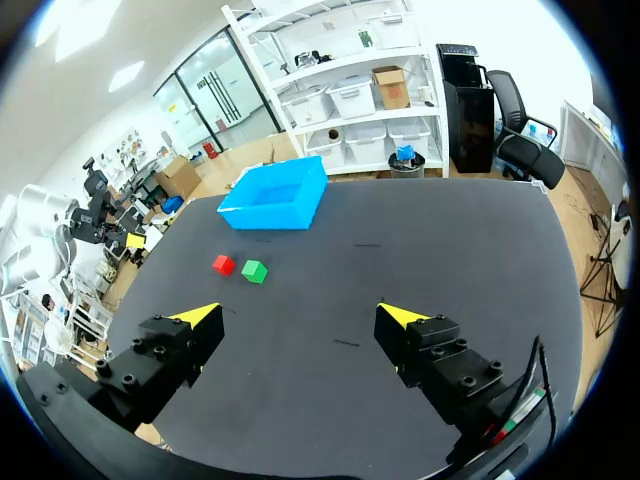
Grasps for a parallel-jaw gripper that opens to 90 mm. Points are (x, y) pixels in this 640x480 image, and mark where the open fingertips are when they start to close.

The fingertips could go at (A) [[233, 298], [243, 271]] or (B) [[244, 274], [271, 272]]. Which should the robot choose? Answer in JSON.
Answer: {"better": "B", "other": "misses"}

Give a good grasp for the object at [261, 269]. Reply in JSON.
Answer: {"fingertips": [[241, 281], [272, 263]]}

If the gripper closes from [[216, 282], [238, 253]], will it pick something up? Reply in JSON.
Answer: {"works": true}

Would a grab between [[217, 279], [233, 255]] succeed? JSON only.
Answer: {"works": true}

